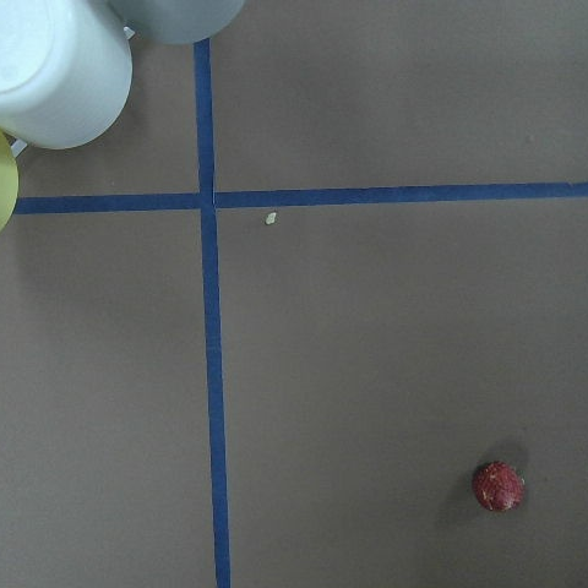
Input: Suppose you tipped the photo onto its side so its top edge faced right. Which of the white cup at pixel (41, 67) or the red strawberry at pixel (499, 486) would sit nearer the left edge?
(1) the white cup
(2) the red strawberry
Output: (2) the red strawberry
Input: Looking from the camera, should the label 'the white cup at pixel (41, 67) is on the left of the red strawberry at pixel (499, 486)' be rejected?
(1) yes
(2) no
Output: (2) no
Input: If this photo were rotated 180 degrees, would the red strawberry at pixel (499, 486) end up to the left or right of the white cup at pixel (41, 67)?
(1) left
(2) right
Output: (1) left
Input: If a waterline drawn on the image rose steadily from its bottom edge, which of the red strawberry at pixel (499, 486) or the white cup at pixel (41, 67) would it reach last?
(1) the white cup
(2) the red strawberry
Output: (1) the white cup
